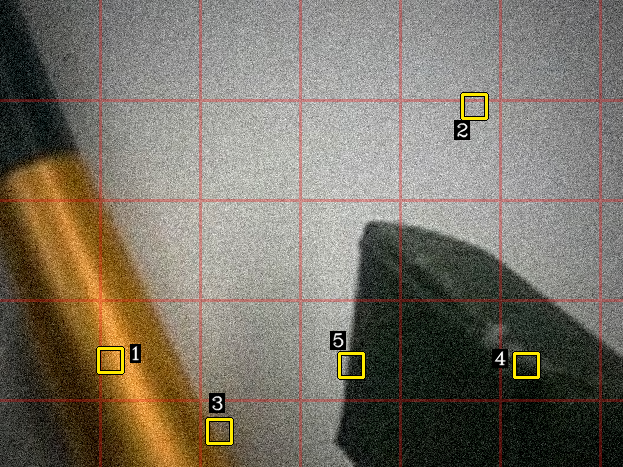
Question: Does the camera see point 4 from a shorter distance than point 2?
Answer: yes

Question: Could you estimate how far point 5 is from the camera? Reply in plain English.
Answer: Estimated at 4.0in.

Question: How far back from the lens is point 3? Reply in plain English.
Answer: 4.7in.

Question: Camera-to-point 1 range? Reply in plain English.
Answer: Around 4.3in.

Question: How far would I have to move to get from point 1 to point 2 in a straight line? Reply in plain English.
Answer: It's about 2.2in.

